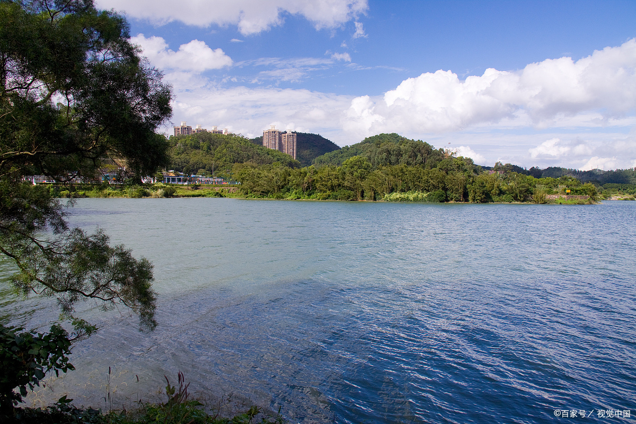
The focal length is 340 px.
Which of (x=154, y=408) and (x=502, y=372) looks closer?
(x=154, y=408)

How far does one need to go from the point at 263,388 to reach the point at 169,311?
19.8 feet

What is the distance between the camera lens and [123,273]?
6.98 meters

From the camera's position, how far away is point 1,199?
5.91 metres

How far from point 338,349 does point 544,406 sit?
4642mm

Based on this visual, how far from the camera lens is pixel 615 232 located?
3728cm

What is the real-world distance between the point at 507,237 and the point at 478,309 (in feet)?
79.0

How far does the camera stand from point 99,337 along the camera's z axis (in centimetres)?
956

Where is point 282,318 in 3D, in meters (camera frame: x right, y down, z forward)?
(-1.19, 3.54, 11.37)

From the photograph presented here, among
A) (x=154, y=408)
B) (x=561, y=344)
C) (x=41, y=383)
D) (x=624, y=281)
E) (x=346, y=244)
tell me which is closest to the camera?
(x=154, y=408)

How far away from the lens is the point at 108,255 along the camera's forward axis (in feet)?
22.8

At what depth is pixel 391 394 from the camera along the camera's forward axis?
722 cm

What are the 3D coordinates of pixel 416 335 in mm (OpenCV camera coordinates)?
(2928, 3669, 10164)

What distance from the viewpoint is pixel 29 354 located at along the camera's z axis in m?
4.15

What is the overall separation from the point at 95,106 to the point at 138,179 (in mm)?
1945

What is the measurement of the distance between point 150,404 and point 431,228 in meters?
37.7

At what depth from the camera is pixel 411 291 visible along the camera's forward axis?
14.6 m

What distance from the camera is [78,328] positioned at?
6285mm

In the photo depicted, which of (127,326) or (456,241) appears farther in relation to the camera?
(456,241)

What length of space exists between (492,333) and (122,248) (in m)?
10.3

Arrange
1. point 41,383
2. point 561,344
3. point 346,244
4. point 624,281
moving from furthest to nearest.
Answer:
1. point 346,244
2. point 624,281
3. point 561,344
4. point 41,383

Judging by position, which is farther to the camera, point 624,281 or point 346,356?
point 624,281

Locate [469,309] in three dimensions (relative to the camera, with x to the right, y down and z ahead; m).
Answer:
(5.49, 3.54, 12.35)
